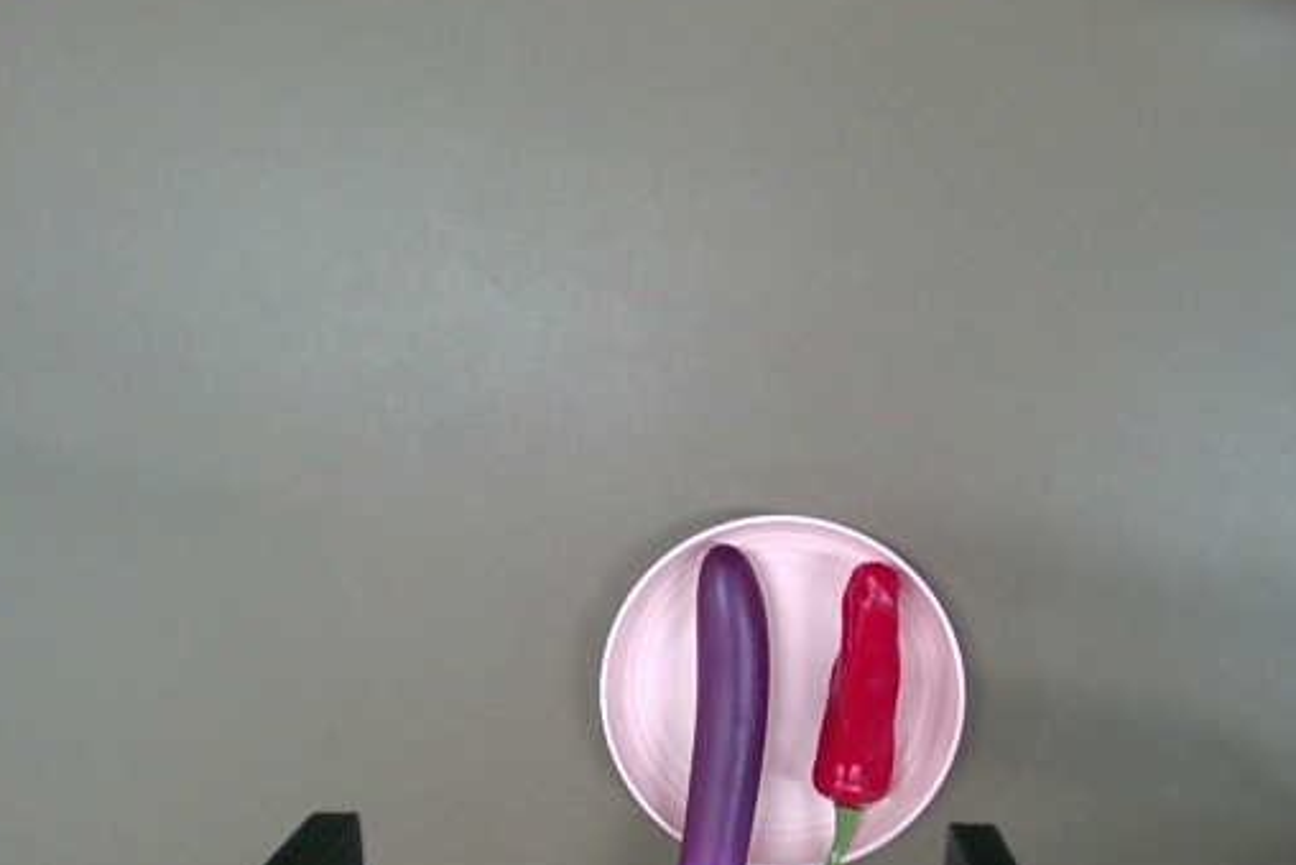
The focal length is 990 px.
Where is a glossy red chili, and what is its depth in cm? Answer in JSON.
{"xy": [853, 764], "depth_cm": 51.7}
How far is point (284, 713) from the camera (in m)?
0.583
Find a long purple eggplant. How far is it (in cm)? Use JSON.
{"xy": [736, 646], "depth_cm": 51.7}
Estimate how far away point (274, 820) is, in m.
0.589
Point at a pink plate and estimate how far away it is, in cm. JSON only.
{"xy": [802, 557], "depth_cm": 55.2}
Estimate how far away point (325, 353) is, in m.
0.565
